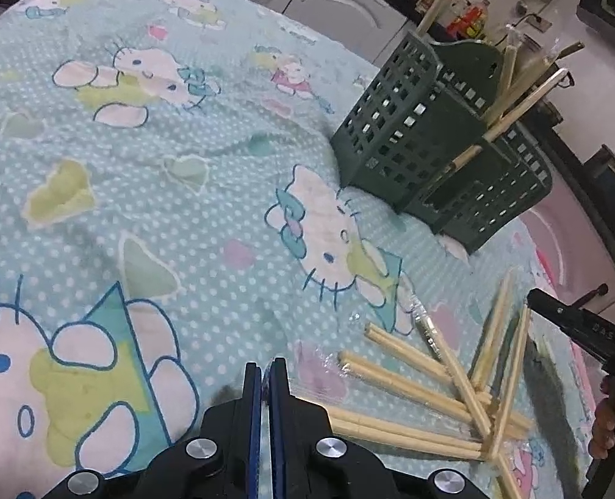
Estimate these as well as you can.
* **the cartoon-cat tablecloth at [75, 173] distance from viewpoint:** 148 mm
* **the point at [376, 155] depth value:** 269 mm
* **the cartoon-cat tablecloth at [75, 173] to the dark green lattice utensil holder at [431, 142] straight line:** 231 mm
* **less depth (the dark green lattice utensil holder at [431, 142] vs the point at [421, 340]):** the point at [421, 340]
